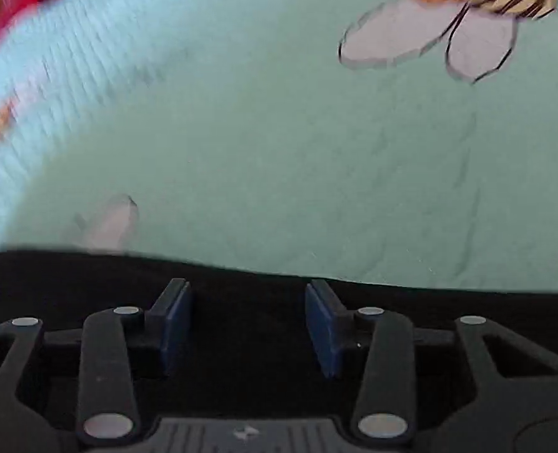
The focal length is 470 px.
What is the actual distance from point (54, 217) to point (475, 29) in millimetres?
318

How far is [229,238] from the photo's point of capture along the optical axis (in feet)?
0.778

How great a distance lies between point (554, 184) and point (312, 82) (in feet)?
0.517

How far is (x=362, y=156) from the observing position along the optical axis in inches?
8.97

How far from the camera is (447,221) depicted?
188mm

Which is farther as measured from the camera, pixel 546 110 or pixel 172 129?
pixel 172 129

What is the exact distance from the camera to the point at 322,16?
1.022ft

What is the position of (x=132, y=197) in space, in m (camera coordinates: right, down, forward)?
(-0.094, -0.018, 0.292)

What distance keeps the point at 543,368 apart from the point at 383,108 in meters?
0.188

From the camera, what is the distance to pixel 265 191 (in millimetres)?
243

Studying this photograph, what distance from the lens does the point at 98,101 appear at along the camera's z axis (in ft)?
1.307

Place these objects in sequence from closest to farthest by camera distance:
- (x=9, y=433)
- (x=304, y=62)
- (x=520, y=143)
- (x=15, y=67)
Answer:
(x=9, y=433)
(x=520, y=143)
(x=304, y=62)
(x=15, y=67)

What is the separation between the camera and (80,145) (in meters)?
0.366

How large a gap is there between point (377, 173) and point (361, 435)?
170 millimetres

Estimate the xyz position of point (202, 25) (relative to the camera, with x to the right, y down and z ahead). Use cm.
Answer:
(-6.8, -18.0, 38.7)

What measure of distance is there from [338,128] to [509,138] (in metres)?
0.091

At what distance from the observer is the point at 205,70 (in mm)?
341

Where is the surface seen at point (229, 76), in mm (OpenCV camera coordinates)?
(-35, -107, 319)

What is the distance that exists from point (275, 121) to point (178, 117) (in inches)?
3.40

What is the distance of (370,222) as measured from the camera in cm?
20.6

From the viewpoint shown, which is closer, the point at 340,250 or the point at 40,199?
the point at 340,250

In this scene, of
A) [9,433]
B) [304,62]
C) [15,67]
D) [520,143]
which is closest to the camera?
[9,433]

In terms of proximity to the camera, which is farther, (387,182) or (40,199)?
(40,199)
